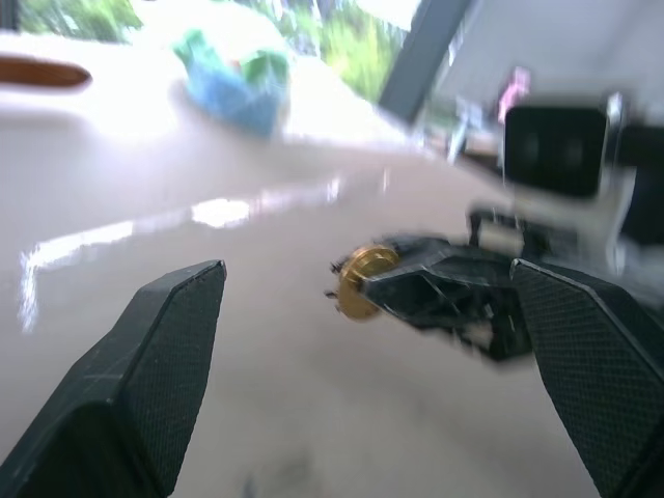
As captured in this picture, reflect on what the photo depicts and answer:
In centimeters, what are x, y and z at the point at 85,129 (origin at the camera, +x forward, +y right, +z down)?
(34.3, -20.8, -10.2)

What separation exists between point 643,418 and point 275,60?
46.5 cm

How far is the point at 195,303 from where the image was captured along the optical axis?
8.3cm

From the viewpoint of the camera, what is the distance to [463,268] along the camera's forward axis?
0.156 meters

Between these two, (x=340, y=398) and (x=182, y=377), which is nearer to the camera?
(x=182, y=377)

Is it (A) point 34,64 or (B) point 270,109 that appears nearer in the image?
(A) point 34,64

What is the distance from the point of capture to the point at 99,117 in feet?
1.199

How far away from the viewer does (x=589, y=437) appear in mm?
71

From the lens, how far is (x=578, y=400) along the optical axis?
0.075 m

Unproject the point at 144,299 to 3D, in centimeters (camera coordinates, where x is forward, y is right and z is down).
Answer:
(7.4, -3.4, 0.9)

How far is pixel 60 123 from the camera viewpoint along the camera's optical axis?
1.091 feet

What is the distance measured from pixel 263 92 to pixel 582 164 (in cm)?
37.0

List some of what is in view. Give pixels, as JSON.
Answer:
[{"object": "coin", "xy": [355, 302]}]

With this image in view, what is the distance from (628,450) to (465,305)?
0.293 feet

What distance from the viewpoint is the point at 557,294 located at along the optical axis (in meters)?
0.083

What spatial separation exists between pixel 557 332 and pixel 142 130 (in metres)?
0.392

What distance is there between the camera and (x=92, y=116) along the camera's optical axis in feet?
1.191
